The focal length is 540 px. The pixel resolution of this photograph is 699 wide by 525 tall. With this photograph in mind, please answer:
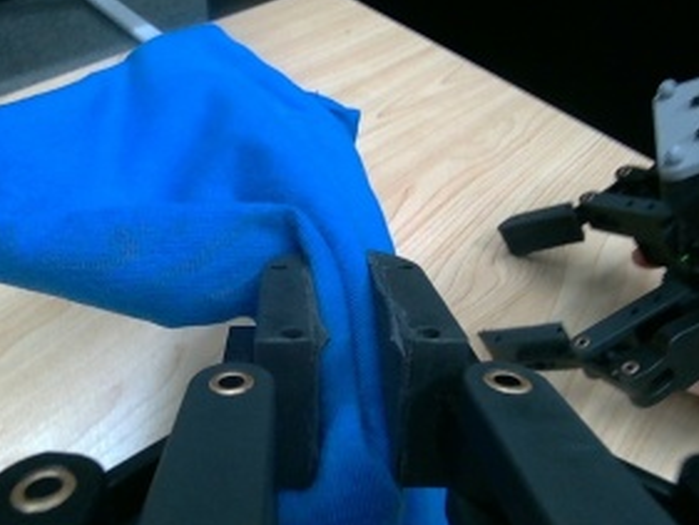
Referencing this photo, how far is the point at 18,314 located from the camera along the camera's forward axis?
0.24m

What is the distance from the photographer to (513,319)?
296 millimetres

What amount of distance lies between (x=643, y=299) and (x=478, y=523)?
201 mm

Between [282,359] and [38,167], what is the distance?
69 mm

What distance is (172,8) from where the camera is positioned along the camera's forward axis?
1668 mm

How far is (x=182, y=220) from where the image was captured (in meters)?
0.10

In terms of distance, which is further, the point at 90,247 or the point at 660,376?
the point at 660,376

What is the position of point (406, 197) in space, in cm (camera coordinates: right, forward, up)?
(3.4, 34.3, 4.0)

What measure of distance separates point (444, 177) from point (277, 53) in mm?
175

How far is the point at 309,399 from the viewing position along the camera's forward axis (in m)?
0.07

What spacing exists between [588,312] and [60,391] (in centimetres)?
27.0

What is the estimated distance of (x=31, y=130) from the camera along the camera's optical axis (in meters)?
0.11

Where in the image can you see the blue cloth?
(155, 195)

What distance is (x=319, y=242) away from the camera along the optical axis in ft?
0.36

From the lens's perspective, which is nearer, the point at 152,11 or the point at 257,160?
the point at 257,160

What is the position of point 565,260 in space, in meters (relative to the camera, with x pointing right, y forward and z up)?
(0.124, 0.331, 0.001)

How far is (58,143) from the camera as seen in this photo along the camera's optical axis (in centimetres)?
10.9

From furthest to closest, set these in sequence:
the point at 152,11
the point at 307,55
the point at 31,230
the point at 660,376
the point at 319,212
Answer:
the point at 152,11, the point at 307,55, the point at 660,376, the point at 319,212, the point at 31,230
